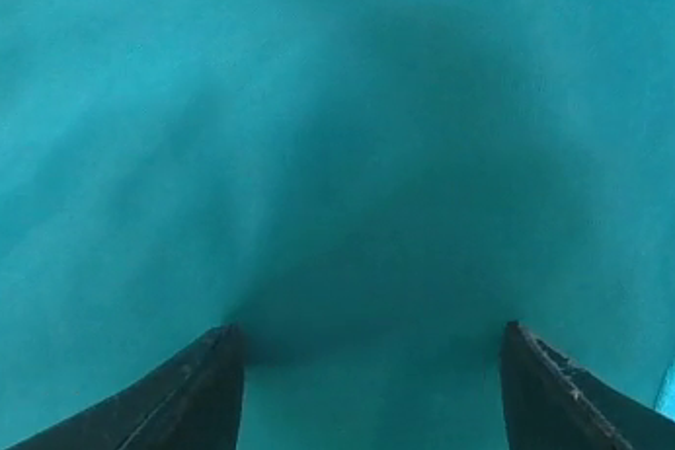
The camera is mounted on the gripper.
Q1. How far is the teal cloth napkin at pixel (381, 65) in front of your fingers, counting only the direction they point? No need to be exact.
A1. 3 cm or so.

